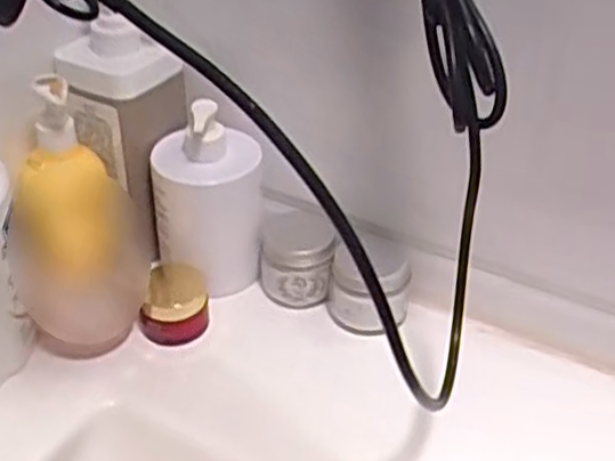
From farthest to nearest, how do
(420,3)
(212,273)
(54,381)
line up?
(212,273) → (54,381) → (420,3)

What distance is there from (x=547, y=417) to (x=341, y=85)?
0.30m

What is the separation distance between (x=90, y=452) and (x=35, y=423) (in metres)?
0.05

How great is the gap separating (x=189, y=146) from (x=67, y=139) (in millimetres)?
90

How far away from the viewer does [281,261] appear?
2.172ft

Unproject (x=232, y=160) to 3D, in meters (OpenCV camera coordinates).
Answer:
(-0.056, -0.053, 0.637)

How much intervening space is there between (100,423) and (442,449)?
0.28 meters

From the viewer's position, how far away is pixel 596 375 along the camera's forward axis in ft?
2.05

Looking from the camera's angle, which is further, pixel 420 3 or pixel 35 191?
pixel 35 191

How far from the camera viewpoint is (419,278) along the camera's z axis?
26.73 inches

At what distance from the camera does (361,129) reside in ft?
2.32

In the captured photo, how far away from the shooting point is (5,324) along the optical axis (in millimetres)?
583

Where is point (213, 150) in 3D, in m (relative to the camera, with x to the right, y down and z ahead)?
(-0.070, -0.061, 0.640)

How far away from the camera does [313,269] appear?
65.7 centimetres

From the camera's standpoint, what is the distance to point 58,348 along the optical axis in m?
0.63

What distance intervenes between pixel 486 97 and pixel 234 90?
0.569 ft

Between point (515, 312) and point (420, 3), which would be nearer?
point (420, 3)

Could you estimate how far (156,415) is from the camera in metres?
0.59

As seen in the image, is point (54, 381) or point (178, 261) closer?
point (54, 381)

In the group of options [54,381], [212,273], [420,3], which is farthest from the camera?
[212,273]

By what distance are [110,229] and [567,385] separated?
367mm

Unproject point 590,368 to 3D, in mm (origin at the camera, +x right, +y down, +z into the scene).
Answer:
(208, 101, 627)

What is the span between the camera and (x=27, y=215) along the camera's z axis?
2.098 feet
